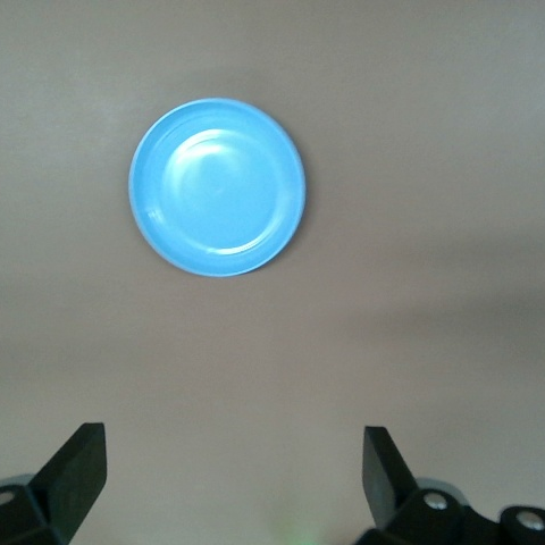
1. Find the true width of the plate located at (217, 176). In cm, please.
20.2cm.
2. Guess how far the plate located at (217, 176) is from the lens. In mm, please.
509mm.
